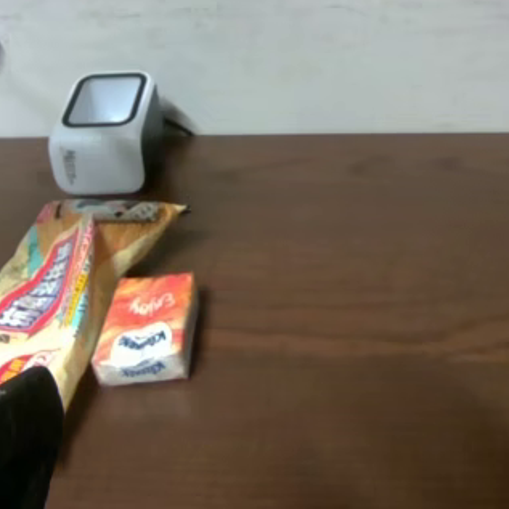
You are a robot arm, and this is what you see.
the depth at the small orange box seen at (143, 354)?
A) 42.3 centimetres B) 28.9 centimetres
B
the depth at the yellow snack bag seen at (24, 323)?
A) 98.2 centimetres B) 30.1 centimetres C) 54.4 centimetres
B
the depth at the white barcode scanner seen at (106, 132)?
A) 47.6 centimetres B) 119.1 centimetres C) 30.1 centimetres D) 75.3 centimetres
A
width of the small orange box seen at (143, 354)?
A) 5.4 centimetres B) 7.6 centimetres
A
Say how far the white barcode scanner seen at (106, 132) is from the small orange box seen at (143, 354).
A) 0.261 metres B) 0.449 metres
A
